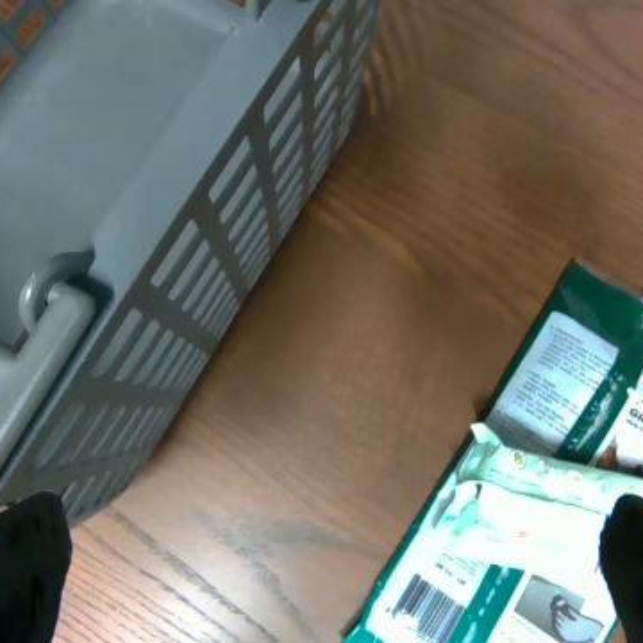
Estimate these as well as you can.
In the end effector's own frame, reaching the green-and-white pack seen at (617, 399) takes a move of 7.4 inches to the right, 5.5 inches down and 9.8 inches forward.
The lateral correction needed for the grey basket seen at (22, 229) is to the left.
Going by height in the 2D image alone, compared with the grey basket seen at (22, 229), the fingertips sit lower.
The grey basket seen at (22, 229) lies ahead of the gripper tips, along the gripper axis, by 12.5 inches.
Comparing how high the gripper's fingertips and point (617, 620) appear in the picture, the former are higher.
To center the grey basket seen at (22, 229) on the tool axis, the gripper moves 8.5 inches to the left and 1.8 inches down.
